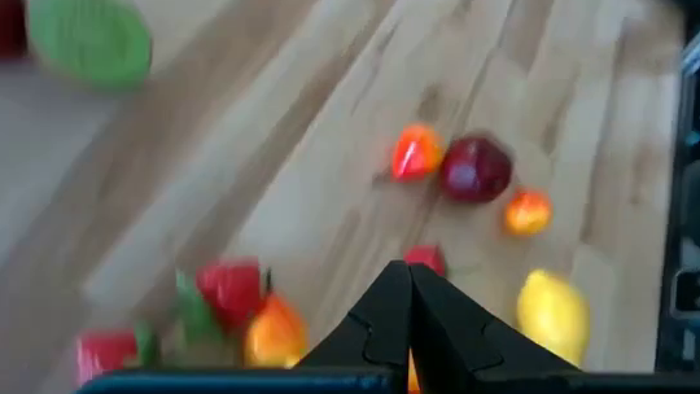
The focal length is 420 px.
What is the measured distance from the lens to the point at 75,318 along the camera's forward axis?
7.33 inches

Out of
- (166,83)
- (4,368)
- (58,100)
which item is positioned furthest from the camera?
(166,83)

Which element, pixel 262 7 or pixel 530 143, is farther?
pixel 530 143

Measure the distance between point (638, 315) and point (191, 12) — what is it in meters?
0.393

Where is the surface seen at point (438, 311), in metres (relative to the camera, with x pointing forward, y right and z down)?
(0.074, 0.016, 0.021)

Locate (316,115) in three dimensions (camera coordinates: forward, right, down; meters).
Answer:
(0.271, -0.021, -0.051)

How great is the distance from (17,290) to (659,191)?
1.606 feet

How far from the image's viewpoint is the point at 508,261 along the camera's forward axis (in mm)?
292

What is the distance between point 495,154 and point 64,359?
249mm

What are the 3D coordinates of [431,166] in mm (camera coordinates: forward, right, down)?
(268, 52, -19)

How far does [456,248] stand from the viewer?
10.94 inches

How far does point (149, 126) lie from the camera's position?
22.8 centimetres

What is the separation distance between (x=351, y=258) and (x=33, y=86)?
7.30 inches

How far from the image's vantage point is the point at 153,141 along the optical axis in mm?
226

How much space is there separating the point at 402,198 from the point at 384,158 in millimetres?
30

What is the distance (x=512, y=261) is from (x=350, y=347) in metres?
0.259

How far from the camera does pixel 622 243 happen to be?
34.6 cm

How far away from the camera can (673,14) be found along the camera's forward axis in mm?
530

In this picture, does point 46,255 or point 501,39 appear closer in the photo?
point 46,255

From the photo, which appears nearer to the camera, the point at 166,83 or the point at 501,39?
the point at 166,83

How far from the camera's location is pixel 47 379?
17.5 centimetres

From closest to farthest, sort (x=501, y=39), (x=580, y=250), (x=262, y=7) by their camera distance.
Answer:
1. (x=262, y=7)
2. (x=580, y=250)
3. (x=501, y=39)

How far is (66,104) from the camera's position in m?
0.216
